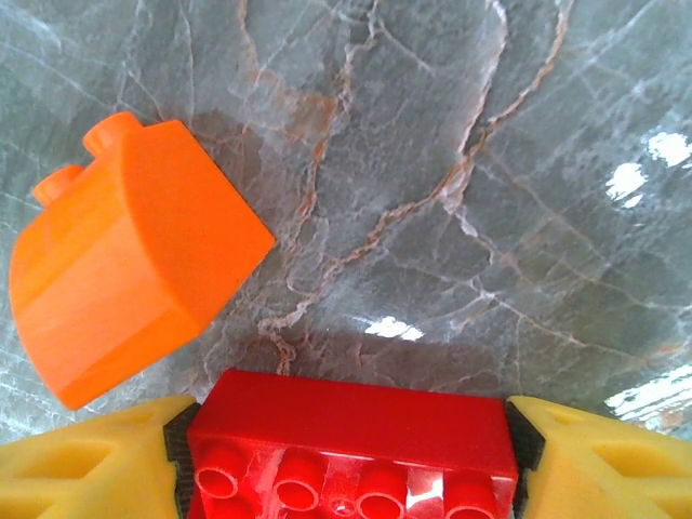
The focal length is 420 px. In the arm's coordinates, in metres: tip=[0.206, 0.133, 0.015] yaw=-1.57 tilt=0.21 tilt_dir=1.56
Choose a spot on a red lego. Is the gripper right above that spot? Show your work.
Red lego: at (346, 431)
Going straight down, the gripper lands at: (352, 414)
Error right in the image ~ 0.001 m
Error up in the image ~ 0.006 m (measured in the arm's xy plane; from this camera angle, the point appears below the landing spot)
Image right, in the arm's axes = (cos(yaw), sin(yaw)) = (cos(-1.57), sin(-1.57)) = (0.001, -1.000)
Image up, in the arm's axes = (-sin(yaw), cos(yaw)) = (1.000, 0.001)
Move = error right * image right + error up * image up = 0.001 * (0.001, -1.000) + 0.006 * (1.000, 0.001) = (0.006, -0.001) m
Goal = tip + move = (0.206, 0.133) + (0.006, -0.001) = (0.212, 0.132) m
Length of the move = sqrt(0.006**2 + (-0.001)**2) = 0.006 m
Lined up (within 0.02 m)? 0.006 < 0.02, so yes
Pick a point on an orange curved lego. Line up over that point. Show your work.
Orange curved lego: at (130, 253)
Going straight down, the gripper lands at: (352, 414)
Error right in the image ~ -0.025 m
Error up in the image ~ 0.048 m
Image right, in the arm's axes = (cos(yaw), sin(yaw)) = (cos(-1.57), sin(-1.57)) = (0.001, -1.000)
Image up, in the arm's axes = (-sin(yaw), cos(yaw)) = (1.000, 0.001)
Move = error right * image right + error up * image up = -0.025 * (0.001, -1.000) + 0.048 * (1.000, 0.001) = (0.048, 0.025) m
Goal = tip + move = (0.206, 0.133) + (0.048, 0.025) = (0.254, 0.158) m
Length of the move = sqrt(0.048**2 + 0.025**2) = 0.054 m
Lined up already (within 0.02 m)? 0.054 >= 0.02, so no
